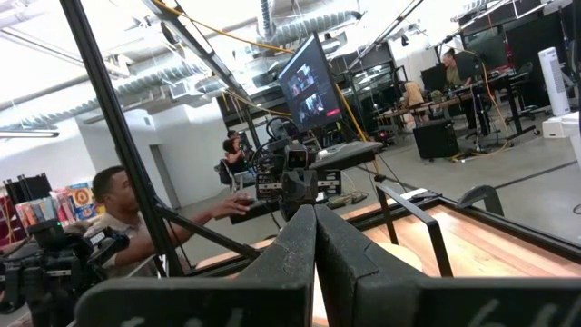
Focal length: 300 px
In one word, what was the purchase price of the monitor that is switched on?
Unknown
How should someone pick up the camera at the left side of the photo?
Hold it firmly by its body and avoid touching the lens.
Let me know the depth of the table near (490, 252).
0.50 m
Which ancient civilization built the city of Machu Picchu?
The Inca civilization built Machu Picchu.
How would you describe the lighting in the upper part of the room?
Very bright and overexposed
